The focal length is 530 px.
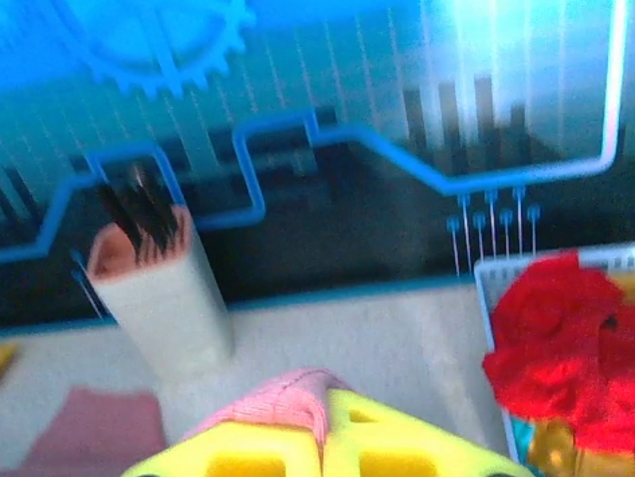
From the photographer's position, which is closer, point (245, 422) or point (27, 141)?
point (245, 422)

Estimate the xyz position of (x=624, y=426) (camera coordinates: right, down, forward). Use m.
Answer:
(0.262, 0.160, 0.450)

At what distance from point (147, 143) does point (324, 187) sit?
0.827ft

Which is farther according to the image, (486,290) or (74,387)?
(74,387)

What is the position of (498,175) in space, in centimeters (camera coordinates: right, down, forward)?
(24.2, -8.4, 69.9)

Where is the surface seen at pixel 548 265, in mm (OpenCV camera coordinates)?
(281, 33, 641)

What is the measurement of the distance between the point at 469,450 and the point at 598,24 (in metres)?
0.648

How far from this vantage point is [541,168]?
687 millimetres

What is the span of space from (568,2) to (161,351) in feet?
2.133

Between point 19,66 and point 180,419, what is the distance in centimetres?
50.5

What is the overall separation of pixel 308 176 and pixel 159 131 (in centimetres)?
21.1

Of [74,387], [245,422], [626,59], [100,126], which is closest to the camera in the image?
[245,422]

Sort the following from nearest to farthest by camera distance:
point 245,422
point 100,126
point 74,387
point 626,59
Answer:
point 245,422 < point 626,59 < point 100,126 < point 74,387

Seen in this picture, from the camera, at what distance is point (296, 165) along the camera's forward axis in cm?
71.9

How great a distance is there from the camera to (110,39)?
640 millimetres

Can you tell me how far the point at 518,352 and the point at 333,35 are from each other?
407mm

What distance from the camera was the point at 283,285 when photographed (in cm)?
84.1

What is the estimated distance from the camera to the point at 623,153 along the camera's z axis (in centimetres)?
66.5

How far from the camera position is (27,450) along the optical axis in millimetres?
703

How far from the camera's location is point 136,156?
2.402 ft

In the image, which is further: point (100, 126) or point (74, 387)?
point (74, 387)

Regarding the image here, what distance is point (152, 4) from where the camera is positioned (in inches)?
24.08

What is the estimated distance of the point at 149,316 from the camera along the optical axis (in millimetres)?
667
